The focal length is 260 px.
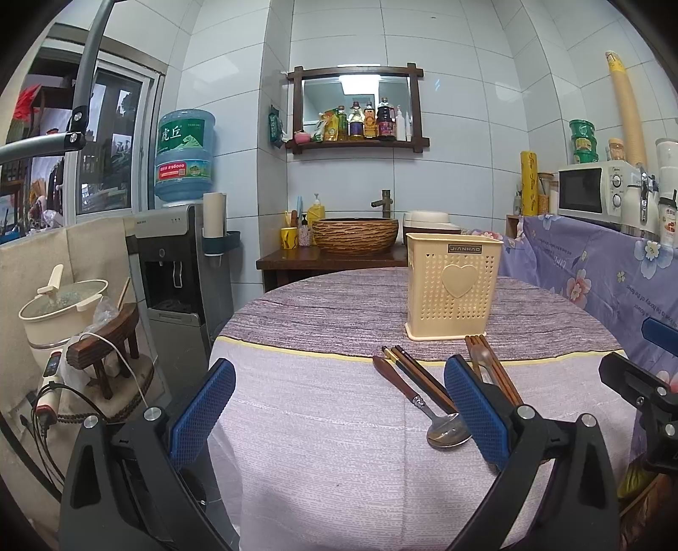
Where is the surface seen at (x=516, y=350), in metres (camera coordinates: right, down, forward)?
(0.266, 0.100, 0.316)

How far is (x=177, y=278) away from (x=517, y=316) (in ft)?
3.552

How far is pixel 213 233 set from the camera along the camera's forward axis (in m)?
0.855

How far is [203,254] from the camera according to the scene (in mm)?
885

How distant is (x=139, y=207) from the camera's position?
865 mm

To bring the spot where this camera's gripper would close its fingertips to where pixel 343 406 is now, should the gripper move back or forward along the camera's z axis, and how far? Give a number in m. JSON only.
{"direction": "forward", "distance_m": 0.119}

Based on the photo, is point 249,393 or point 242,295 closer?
point 249,393

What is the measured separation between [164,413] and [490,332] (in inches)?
17.62

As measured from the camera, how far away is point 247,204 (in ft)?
3.373

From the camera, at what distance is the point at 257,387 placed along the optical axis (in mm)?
277

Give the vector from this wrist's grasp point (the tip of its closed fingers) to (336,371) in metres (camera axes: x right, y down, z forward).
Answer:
(-0.004, 0.074, 0.180)

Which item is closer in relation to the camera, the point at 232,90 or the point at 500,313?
the point at 500,313

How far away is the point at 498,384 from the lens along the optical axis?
24.8 centimetres

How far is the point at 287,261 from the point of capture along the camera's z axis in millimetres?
1013

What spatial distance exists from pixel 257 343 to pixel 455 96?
160.2cm

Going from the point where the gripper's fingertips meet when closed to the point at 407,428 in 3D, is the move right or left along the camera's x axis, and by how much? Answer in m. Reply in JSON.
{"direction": "right", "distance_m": 0.064}

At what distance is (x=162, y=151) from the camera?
29.33 inches

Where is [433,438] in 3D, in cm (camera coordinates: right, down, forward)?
(8.3, 13.6, 19.0)

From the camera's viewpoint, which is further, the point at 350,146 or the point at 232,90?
the point at 350,146

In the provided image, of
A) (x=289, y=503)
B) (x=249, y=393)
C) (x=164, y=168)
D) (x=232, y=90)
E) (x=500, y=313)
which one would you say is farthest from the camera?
(x=232, y=90)

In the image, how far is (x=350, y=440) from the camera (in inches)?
8.04

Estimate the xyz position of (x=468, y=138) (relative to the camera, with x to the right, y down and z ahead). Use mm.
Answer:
(735, -828, 1176)

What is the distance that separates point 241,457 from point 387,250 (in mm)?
1029

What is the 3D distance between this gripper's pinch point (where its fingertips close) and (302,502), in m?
0.129

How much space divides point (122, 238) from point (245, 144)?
0.657 meters

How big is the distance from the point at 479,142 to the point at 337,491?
1.621 metres

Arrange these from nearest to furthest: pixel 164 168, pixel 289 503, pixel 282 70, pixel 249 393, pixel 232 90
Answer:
pixel 289 503 → pixel 249 393 → pixel 164 168 → pixel 232 90 → pixel 282 70
